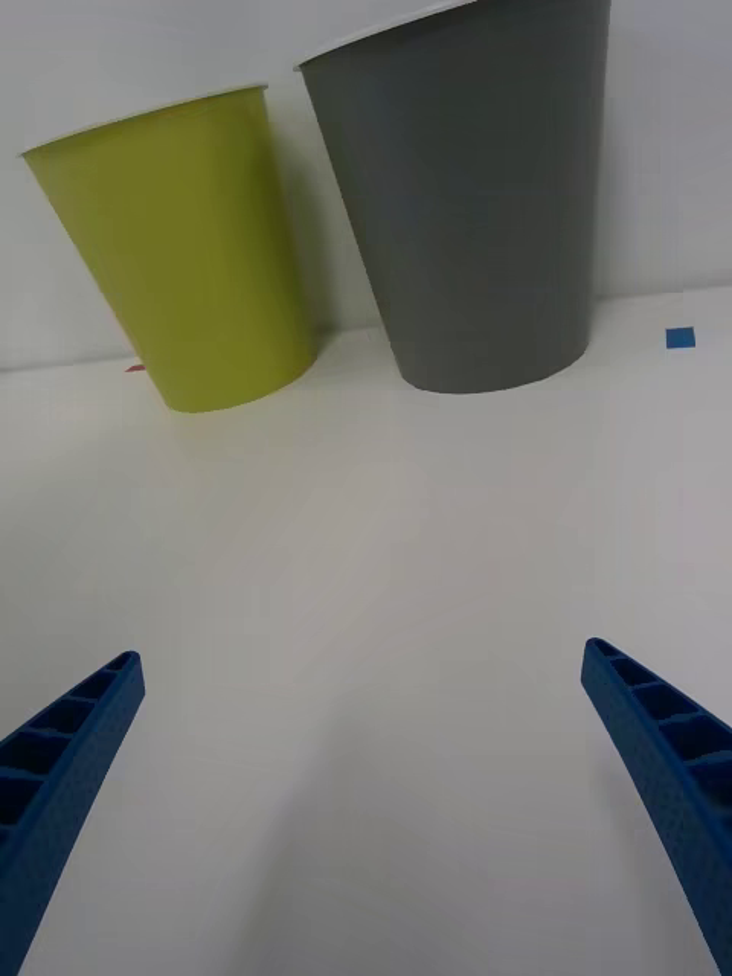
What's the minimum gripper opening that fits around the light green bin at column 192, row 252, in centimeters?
16.8 cm.
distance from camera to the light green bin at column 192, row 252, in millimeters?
465 mm.
